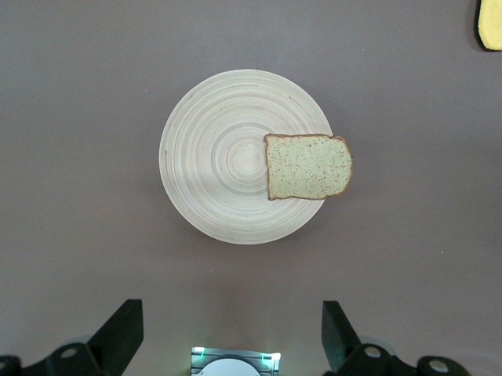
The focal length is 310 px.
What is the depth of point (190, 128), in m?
0.515
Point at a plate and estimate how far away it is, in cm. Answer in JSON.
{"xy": [220, 172], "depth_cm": 54.8}
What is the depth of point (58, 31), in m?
0.497
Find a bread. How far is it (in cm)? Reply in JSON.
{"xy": [308, 166], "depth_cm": 50.5}
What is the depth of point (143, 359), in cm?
67.3
